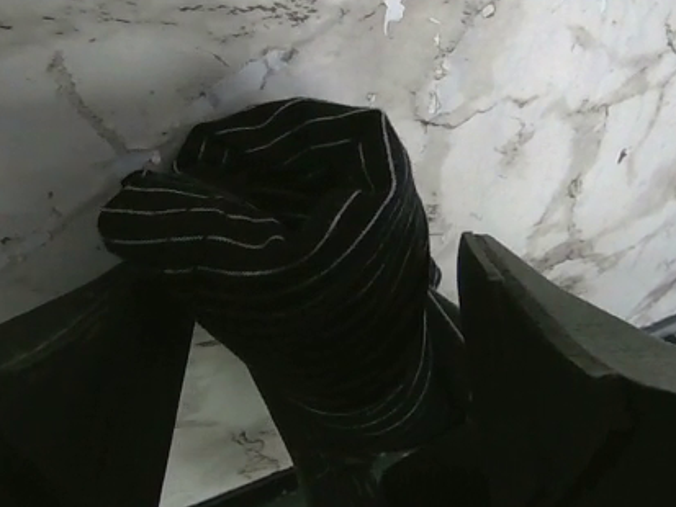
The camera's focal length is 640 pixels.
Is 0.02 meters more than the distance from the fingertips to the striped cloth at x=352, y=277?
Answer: No.
